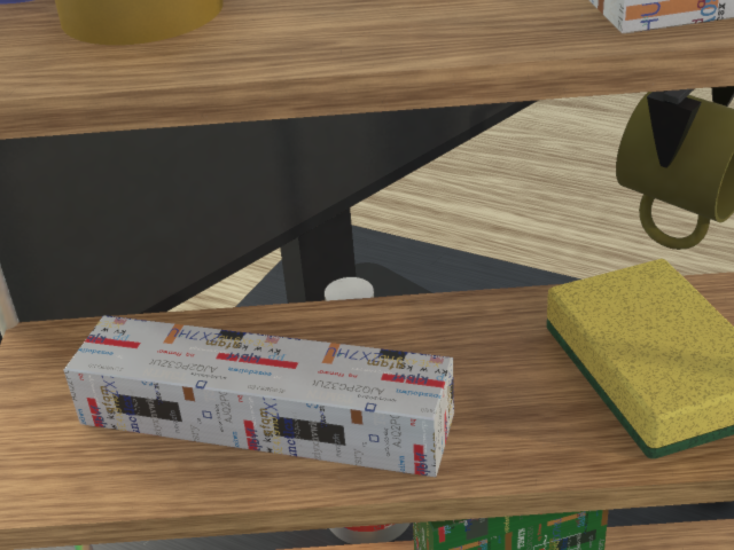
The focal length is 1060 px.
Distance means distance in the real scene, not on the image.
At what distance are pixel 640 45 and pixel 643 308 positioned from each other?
0.672 feet

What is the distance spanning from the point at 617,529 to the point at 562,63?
17.73 inches

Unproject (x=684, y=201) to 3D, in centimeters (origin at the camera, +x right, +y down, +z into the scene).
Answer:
(24.8, -5.8, 83.4)

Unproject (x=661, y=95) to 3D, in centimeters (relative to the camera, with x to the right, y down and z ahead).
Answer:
(21.6, -13.2, 78.2)

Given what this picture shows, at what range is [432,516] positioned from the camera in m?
0.482

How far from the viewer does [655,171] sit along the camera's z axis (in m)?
0.832

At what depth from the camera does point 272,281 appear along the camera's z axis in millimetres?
1002

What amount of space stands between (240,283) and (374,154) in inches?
49.42

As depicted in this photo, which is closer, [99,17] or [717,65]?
[717,65]

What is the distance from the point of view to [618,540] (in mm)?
712

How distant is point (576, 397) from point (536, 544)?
0.086 meters

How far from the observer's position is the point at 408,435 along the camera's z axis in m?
0.475

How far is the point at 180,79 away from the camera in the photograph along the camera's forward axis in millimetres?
359

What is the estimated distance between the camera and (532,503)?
480mm

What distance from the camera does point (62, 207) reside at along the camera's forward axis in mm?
640
